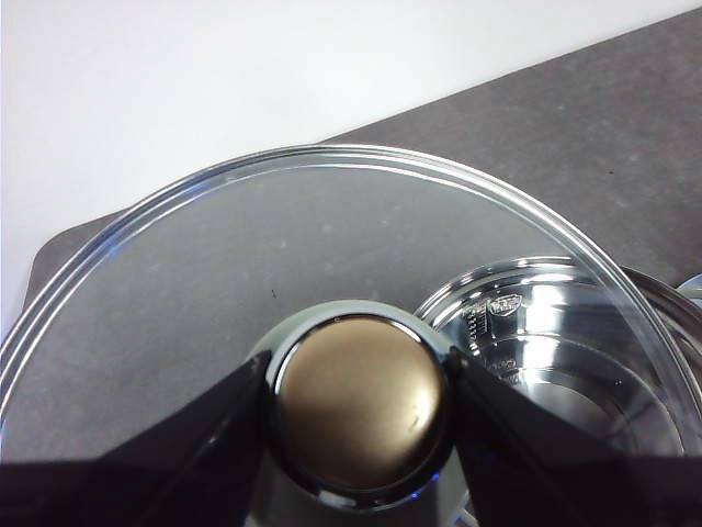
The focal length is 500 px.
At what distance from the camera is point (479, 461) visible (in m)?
0.10

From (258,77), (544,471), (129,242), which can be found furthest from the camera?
(258,77)

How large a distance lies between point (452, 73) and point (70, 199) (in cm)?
61.8

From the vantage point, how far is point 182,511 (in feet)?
0.26

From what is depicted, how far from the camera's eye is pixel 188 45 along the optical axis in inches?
25.99

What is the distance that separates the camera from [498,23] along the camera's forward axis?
77.3cm

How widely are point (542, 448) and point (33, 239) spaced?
865mm

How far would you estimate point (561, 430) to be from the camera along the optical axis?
88mm

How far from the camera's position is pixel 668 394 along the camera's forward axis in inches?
7.09

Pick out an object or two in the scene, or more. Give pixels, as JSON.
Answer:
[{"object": "lid", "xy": [219, 275]}]

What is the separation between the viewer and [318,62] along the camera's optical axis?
72.9 cm

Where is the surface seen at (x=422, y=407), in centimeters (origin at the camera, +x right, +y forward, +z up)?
(1.4, 10.8, -3.1)

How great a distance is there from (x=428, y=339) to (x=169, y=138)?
0.71 meters

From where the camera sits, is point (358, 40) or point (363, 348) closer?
point (363, 348)

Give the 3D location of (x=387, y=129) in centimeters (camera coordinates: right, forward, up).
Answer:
(4.7, 81.9, 22.2)

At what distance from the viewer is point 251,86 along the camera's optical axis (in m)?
0.72

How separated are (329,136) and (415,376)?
74.9 centimetres

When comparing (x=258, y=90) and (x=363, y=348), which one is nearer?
(x=363, y=348)
